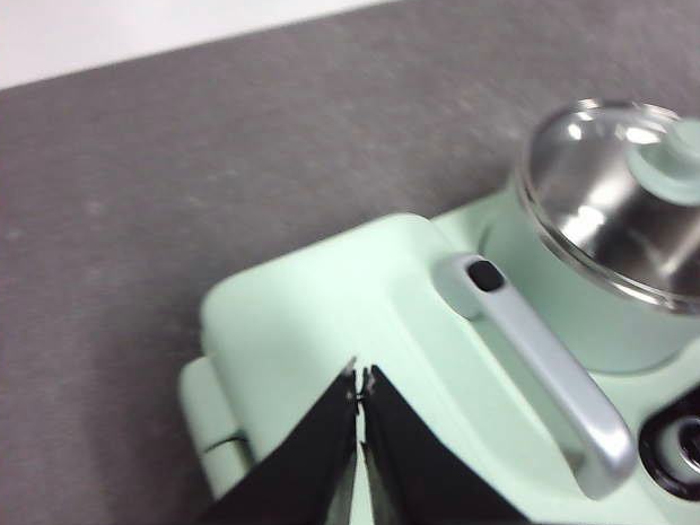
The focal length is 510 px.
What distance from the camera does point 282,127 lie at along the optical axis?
52.6cm

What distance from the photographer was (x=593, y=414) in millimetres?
239

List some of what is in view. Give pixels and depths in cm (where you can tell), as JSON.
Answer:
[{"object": "lid", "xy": [623, 204]}, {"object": "flat griddle cover", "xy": [320, 316], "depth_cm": 30.0}]

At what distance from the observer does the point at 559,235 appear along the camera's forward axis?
27.3cm

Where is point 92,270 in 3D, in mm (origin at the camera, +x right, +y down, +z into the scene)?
(-205, 6, 414)

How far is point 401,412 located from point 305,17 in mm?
642

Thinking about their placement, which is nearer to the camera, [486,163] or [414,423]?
[414,423]

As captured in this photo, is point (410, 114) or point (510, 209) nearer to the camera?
point (510, 209)

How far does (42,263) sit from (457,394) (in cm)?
34.0

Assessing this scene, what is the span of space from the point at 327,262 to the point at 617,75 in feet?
1.637

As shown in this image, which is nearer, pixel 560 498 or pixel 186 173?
pixel 560 498

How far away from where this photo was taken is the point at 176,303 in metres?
0.401

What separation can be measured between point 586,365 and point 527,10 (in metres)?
0.552

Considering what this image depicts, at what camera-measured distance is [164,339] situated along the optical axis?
38.4cm

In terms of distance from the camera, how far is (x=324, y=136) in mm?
521

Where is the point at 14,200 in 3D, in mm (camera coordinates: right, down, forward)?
(-289, -54, 449)

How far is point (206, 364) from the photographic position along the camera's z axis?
0.953 feet

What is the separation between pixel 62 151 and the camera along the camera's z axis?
19.13 inches
